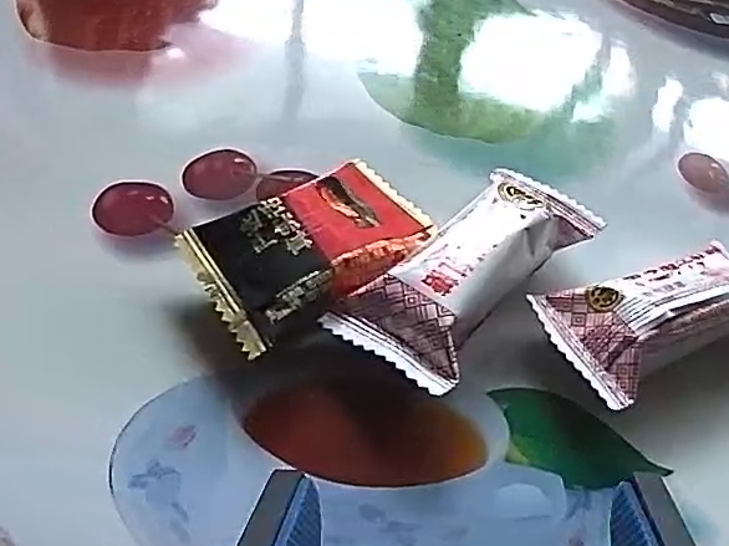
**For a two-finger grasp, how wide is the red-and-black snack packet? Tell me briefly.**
Somewhere near 2.7 centimeters.

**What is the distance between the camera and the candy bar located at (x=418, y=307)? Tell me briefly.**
Somewhere near 16.4 centimeters.

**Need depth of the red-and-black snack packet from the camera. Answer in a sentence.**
The camera is 16.3 centimeters from the red-and-black snack packet.

